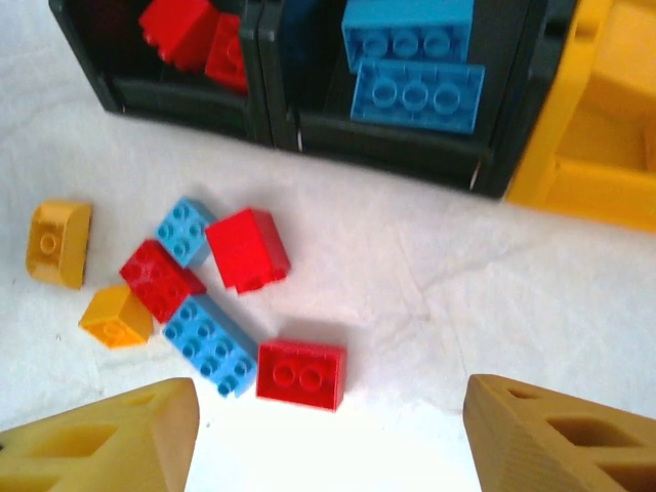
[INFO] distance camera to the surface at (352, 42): 22 centimeters
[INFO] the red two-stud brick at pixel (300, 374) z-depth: 23 centimeters
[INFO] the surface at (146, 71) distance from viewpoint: 26 centimeters
